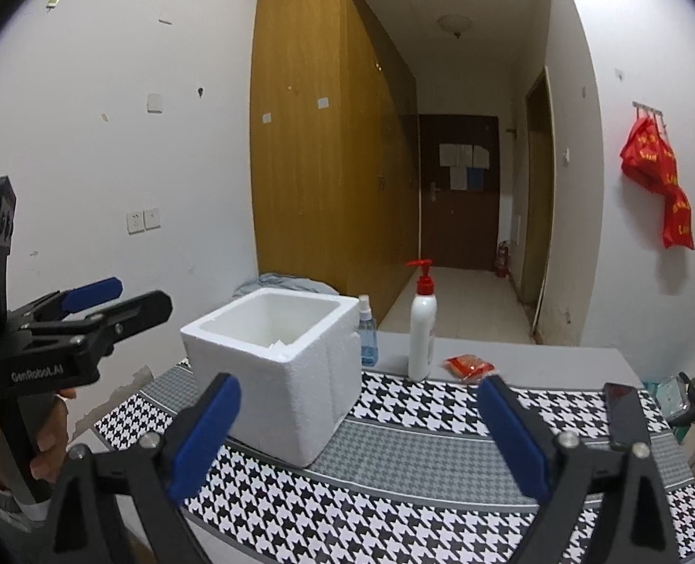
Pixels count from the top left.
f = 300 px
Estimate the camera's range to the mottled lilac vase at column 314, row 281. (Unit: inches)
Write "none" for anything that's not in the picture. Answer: none
Measure how far point column 270, row 402 and point column 310, row 404 are from each other. (Unit: inches) Answer: approx. 1.7in
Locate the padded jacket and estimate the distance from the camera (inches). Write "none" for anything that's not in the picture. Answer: none
What distance separates the red packet from the camera? (Unit: inches)
Write "none" for anything that's not in the picture. Answer: approx. 18.2in
Can you see a houndstooth-patterned cloth? Answer yes or no. Answer: yes
